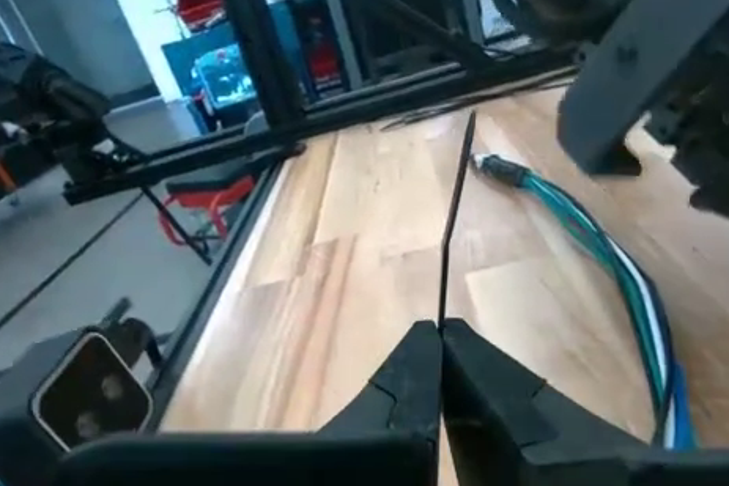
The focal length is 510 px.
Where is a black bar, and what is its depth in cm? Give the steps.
Position in the image: (277, 85)
Edges: (239, 46), (275, 33)
Size in the image = sqrt((275 - 239)**2 + (46 - 33)**2) = 38 px
Actual size ~ 3.8 cm
Distance = focal length * actual size / size in the image = 510 * 3.8 / 38 = 51.0 cm
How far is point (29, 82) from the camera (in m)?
0.522
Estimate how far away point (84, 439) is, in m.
0.169
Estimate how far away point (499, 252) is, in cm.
25.8
